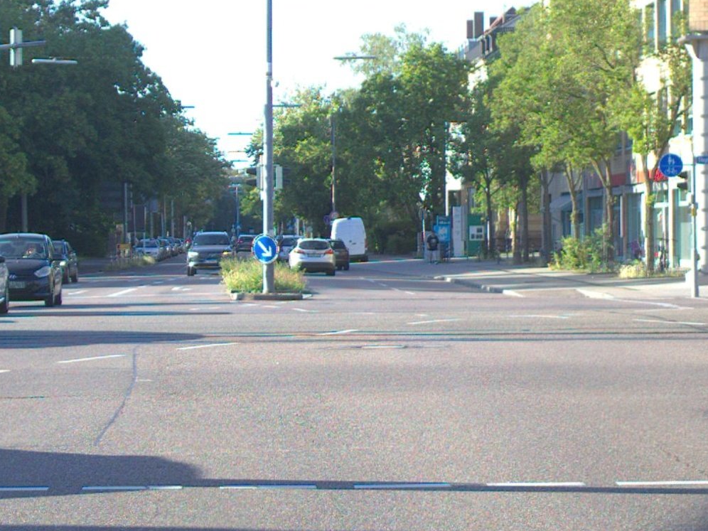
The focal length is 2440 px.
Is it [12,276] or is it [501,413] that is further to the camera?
[12,276]

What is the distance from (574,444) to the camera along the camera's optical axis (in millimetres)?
14875

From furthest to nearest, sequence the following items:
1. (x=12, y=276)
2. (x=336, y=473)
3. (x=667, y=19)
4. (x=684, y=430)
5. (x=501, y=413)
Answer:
(x=667, y=19) > (x=12, y=276) > (x=501, y=413) > (x=684, y=430) > (x=336, y=473)

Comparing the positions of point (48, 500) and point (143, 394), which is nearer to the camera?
point (48, 500)

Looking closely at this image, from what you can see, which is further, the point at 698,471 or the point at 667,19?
the point at 667,19

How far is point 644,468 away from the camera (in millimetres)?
13737

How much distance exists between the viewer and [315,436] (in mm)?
15617

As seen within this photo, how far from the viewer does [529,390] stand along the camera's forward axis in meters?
19.0

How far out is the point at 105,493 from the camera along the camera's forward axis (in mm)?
12776

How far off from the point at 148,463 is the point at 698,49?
211 ft

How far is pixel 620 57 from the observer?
260 feet

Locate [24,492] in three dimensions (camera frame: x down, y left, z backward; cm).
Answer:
(118, 173, -1274)

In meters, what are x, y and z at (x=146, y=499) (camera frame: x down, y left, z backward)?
(1.19, 1.06, -12.47)

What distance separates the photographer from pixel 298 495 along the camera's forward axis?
41.4ft

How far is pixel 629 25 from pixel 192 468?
64.8 m

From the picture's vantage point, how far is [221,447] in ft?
49.4

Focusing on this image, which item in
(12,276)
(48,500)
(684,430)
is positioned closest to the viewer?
(48,500)

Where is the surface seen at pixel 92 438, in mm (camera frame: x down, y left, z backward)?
(1107, 1692, -15702)

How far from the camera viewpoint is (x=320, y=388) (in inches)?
775

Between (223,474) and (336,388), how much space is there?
6183 millimetres

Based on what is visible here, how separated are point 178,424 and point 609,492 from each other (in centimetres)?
469

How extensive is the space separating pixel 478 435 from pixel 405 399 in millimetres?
2884

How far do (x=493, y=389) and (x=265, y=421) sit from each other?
295 cm
